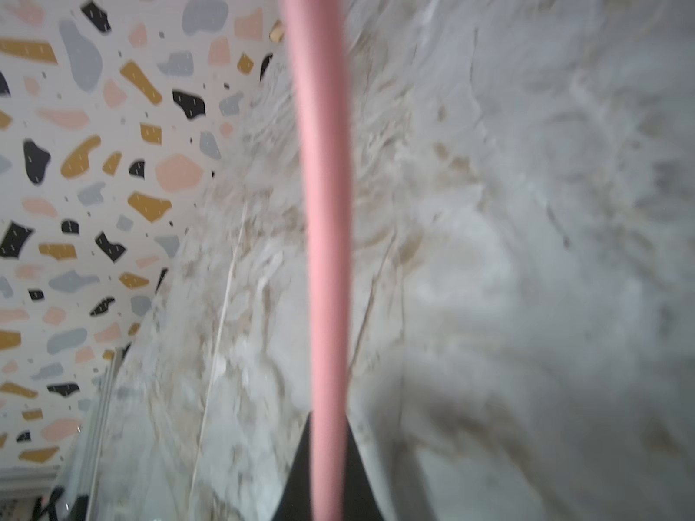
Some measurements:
1. Estimate the camera's range to the spot at (236, 384). Report lengths in m. Answer in JSON.
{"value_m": 0.174}
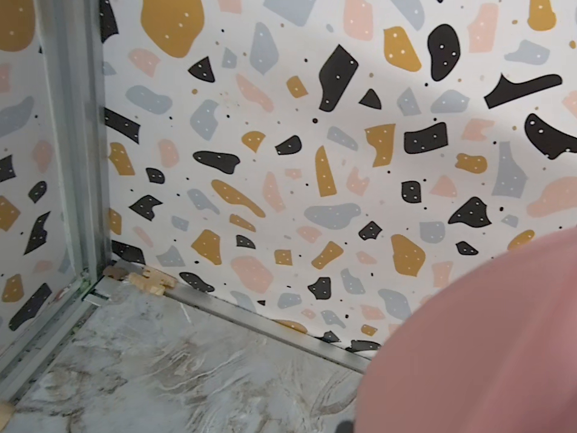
2. Estimate the camera's range to the spot at (405, 264). Report lengths in m. Answer in JSON.
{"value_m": 0.469}
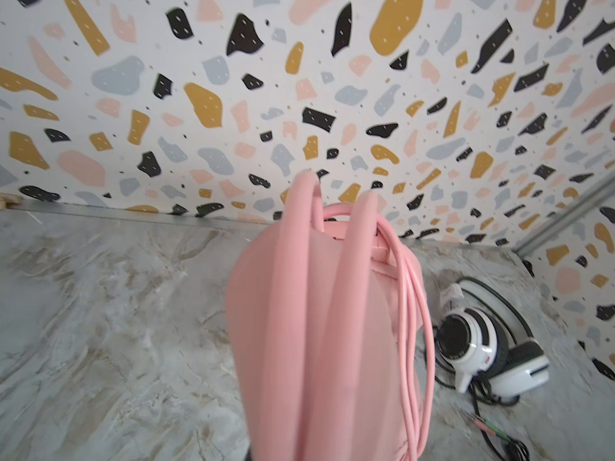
3. Estimate the camera's range to the spot at (143, 320). Report lengths in m. Answer in JSON.
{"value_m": 0.353}
